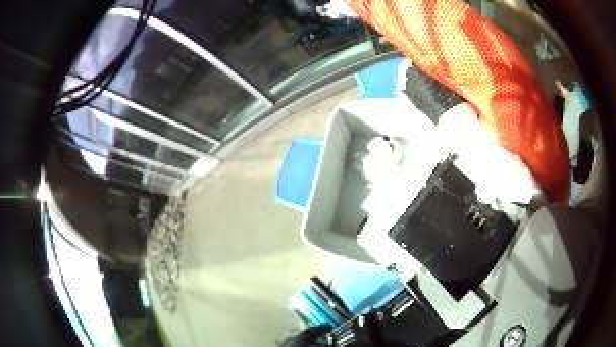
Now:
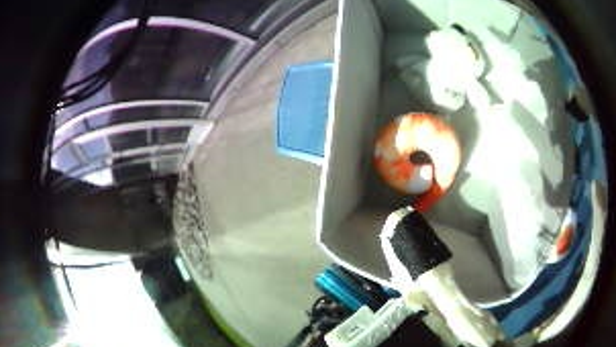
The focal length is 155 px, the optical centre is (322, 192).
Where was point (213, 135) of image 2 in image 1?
[215, 172]
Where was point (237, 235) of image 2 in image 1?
[213, 272]
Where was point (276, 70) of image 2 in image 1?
[283, 133]
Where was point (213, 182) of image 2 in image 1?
[202, 215]
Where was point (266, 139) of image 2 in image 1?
[263, 189]
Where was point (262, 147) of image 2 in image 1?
[258, 195]
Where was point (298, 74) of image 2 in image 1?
[301, 145]
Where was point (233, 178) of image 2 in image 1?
[224, 216]
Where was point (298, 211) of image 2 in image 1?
[279, 257]
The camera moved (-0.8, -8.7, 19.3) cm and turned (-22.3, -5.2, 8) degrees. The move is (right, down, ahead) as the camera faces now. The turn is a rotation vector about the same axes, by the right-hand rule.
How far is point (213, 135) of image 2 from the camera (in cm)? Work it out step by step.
In image 1: (215, 172)
Lens distortion: too large to triangulate
Estimated depth ~ 211.9 cm
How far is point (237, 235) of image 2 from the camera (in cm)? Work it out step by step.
In image 1: (213, 272)
Lens distortion: too large to triangulate
Estimated depth ~ 233.4 cm
